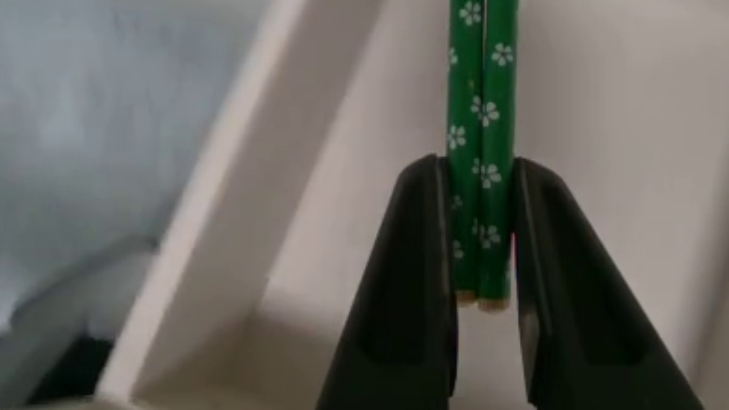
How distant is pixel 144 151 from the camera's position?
0.977 metres

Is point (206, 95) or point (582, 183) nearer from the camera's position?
point (582, 183)

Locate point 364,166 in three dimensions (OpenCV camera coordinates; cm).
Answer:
(0.2, -3.1, 49.3)

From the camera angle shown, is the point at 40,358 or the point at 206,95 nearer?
the point at 40,358

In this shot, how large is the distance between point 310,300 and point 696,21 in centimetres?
37.6

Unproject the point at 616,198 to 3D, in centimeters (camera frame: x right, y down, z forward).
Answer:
(20.1, -0.5, 46.6)

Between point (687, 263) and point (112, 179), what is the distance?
0.830 metres

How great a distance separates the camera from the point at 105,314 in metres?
0.683

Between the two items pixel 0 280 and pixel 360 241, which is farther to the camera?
pixel 0 280

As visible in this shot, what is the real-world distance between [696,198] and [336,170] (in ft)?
0.944

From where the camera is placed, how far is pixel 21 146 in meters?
1.014

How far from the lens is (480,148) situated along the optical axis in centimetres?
12.5

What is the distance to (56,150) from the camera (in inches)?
39.50

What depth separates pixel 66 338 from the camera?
0.680 meters

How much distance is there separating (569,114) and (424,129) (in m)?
0.120

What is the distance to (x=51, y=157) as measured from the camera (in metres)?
1.003

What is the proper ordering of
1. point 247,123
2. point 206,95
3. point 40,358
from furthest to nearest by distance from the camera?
point 206,95 → point 40,358 → point 247,123

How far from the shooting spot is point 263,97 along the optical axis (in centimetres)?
38.0

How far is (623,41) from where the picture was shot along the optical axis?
465mm

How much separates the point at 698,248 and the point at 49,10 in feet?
3.389

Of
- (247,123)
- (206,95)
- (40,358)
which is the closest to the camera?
(247,123)

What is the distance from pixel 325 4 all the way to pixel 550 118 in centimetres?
20.5

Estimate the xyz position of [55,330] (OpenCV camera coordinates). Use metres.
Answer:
(-0.323, 0.133, 0.684)
